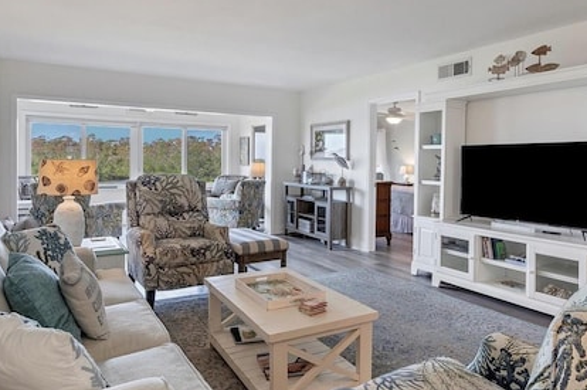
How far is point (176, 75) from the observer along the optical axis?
5.63 metres

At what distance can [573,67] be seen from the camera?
3.12m

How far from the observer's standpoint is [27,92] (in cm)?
501

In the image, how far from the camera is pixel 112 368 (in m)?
1.52

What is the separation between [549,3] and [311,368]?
2.94 metres

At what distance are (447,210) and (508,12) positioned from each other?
75.5 inches

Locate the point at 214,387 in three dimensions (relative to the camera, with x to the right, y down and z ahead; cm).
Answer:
(-41, 101, 228)

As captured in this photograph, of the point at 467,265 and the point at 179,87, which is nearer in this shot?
the point at 467,265

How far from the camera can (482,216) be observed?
3.95 metres

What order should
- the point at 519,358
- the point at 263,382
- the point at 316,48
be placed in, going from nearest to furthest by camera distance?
the point at 519,358
the point at 263,382
the point at 316,48

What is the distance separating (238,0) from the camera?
117 inches

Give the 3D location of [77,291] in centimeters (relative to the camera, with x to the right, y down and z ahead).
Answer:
(-83, 37, 166)

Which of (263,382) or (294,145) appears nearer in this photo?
(263,382)

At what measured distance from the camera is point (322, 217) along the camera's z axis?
20.0ft

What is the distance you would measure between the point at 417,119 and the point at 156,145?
6.30 meters

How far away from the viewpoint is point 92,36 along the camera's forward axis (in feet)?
12.8

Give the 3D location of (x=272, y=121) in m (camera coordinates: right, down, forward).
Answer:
(-0.32, -1.18, 6.63)

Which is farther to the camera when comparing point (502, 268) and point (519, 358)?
point (502, 268)

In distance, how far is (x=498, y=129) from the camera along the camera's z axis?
403 cm

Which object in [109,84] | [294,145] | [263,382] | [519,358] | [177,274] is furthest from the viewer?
[294,145]

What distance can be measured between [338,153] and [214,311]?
3.79 m

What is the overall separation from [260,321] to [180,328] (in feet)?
3.96

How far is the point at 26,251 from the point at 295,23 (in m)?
2.54
